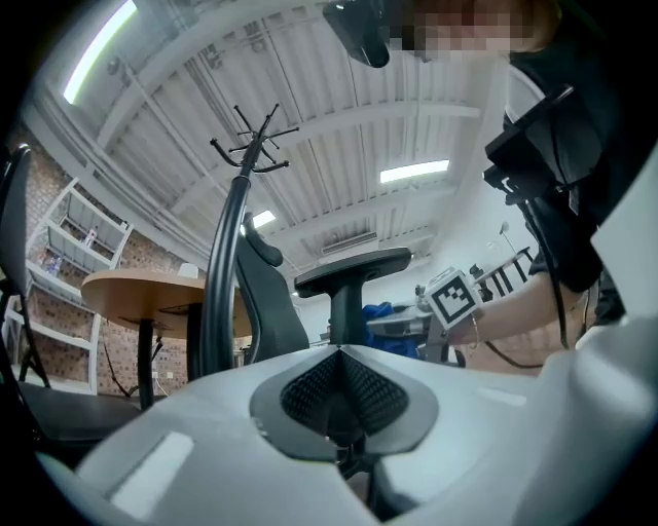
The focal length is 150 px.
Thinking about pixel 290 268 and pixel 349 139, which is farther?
pixel 290 268

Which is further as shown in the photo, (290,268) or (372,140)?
(290,268)

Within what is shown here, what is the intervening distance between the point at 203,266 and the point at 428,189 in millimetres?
4937

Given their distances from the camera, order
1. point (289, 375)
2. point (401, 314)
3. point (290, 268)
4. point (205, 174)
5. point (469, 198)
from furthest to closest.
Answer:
point (290, 268) → point (469, 198) → point (205, 174) → point (401, 314) → point (289, 375)

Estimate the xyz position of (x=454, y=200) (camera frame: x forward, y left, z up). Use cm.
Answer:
(292.6, -284.4, 156.4)

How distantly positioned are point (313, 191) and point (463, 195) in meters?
3.158

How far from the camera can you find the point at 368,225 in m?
3.688

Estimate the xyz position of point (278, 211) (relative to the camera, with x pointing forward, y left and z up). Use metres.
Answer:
(2.730, 1.073, 1.061)

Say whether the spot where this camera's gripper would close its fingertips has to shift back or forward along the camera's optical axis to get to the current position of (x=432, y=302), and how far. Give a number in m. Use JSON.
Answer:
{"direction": "forward", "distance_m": 0.087}

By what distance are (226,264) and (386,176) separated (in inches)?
92.92

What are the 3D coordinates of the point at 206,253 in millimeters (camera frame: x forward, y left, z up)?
(2529, 2549, 269)

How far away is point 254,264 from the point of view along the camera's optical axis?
0.521m

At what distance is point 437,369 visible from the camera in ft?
0.208

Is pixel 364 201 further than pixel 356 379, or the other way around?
pixel 364 201

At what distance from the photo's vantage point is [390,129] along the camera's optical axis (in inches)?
70.45

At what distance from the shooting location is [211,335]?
165mm

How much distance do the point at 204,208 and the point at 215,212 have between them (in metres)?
0.209

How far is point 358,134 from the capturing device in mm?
1821

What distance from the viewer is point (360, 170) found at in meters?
2.371

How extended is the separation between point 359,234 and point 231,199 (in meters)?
3.802

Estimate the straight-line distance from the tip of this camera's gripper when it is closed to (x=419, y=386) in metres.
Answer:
0.065

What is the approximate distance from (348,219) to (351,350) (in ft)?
10.073

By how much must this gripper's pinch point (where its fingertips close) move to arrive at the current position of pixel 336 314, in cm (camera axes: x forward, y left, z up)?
(15.0, 0.4, -3.0)

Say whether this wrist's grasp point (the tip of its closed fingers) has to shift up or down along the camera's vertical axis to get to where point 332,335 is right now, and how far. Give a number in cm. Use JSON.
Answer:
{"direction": "down", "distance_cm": 6.4}

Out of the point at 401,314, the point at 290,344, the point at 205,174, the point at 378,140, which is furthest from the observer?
the point at 378,140

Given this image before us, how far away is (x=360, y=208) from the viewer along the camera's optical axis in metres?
2.993

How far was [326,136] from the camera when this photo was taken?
5.822 feet
